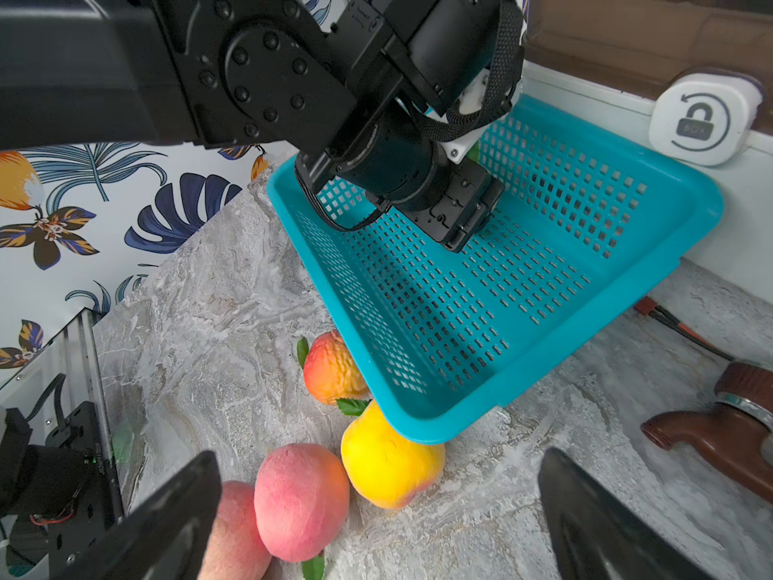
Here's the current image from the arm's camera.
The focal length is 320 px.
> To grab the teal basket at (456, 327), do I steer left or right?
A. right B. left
A. right
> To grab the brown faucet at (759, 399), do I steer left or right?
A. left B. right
B. right
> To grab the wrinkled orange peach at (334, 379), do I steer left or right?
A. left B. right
A. left
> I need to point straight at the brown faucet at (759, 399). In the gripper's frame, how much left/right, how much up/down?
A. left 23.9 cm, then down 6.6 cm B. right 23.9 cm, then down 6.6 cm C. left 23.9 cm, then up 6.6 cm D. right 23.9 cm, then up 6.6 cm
B. right 23.9 cm, then down 6.6 cm
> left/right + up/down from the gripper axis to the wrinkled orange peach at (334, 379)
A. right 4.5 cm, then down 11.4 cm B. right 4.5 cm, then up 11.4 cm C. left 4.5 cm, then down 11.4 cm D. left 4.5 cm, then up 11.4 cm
C. left 4.5 cm, then down 11.4 cm
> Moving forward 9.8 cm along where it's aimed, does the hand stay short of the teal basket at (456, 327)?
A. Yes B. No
A. Yes
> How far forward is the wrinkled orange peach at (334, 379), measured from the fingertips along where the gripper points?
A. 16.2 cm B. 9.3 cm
A. 16.2 cm
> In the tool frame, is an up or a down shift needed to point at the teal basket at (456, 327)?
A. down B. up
A. down
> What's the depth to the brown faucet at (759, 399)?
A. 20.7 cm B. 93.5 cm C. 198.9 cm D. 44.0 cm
A. 20.7 cm
